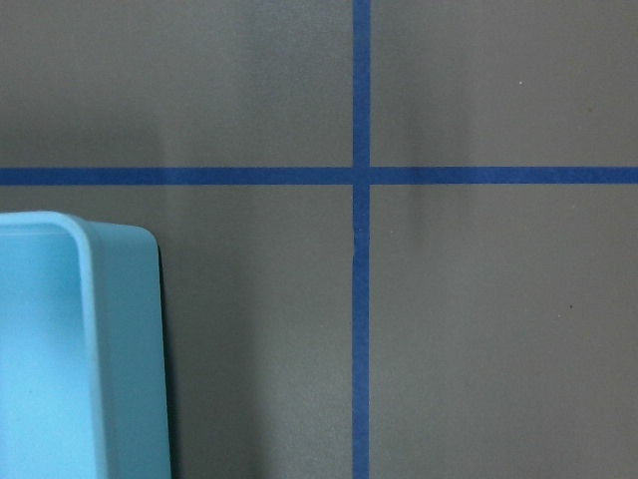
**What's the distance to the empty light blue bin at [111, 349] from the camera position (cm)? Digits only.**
19.5

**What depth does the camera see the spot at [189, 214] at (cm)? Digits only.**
28.2

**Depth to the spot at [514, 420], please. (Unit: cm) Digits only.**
30.9

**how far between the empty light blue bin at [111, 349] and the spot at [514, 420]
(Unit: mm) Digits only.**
259

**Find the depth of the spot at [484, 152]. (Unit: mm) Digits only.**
288

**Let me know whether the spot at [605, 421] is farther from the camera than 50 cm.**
nope

